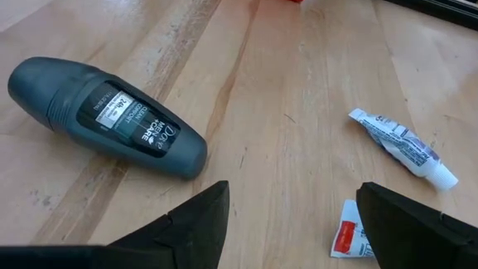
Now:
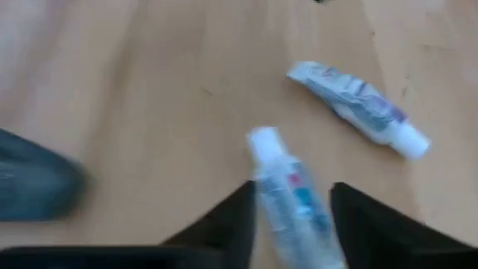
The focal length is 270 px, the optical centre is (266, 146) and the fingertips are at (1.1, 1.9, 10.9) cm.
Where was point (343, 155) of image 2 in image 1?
[389, 180]
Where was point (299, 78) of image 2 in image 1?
[357, 118]
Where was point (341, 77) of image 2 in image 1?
[389, 123]
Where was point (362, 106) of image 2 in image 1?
[406, 144]
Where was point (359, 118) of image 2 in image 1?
[404, 153]
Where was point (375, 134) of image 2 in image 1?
[415, 167]
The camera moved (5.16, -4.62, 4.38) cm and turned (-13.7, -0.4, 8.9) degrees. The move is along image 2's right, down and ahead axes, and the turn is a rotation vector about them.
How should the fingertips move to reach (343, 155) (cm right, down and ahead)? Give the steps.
Same point in image 1: (389, 180)
Lens distortion: small
Corrected for the turn = (389, 180) rotated by (13.7, 0.4, -8.9) degrees = (391, 96)
Shift in y = 96 - 155 = -59 px
Pixels from centre = 96 - 146 = -50 px
Depth = (focal length * move down - pixels from centre * move ahead) / shift = (270 * (-4.62) - (-50) * 4.38) / (-59) = (-1247.4 - (-219)) / (-59) = -1028.4 / (-59) = 17.4 cm
Right of the camera = (x - centre x) * depth / focal length = (343 - 266) * 17.4 / 270 = 5.0 cm
Down from the camera = (y - centre y) * depth / focal length = (155 - 146) * 17.4 / 270 = 0.6 cm
From the fingertips = (right, down, depth) - fingertips = (5.0, 0.6, 17.4) - (1.1, 1.9, 10.9) = (3.9, -1.3, 6.5) cm
Is that point where the fingertips would close? no
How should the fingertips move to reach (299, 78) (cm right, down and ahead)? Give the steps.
Same point in image 1: (357, 118)
Lens distortion: small
Corrected for the turn = (357, 118) rotated by (13.7, 0.4, -8.9) degrees = (354, 35)
Shift in x = 354 - 299 = 55 px
Pixels from centre = 354 - 266 = 88 px
Depth = (focal length * move right - pixels from centre * move ahead) / shift = (270 * 5.16 - 88 * 4.38) / 55 = (1393.2 - 385.44) / 55 = 1007.76 / 55 = 18.3 cm
Right of the camera = (x - centre x) * depth / focal length = (299 - 266) * 18.3 / 270 = 2.2 cm
Down from the camera = (y - centre y) * depth / focal length = (78 - 146) * 18.3 / 270 = -4.6 cm
From the fingertips = (right, down, depth) - fingertips = (2.2, -4.6, 18.3) - (1.1, 1.9, 10.9) = (1.1, -6.5, 7.4) cm
Is that point where the fingertips would close? no
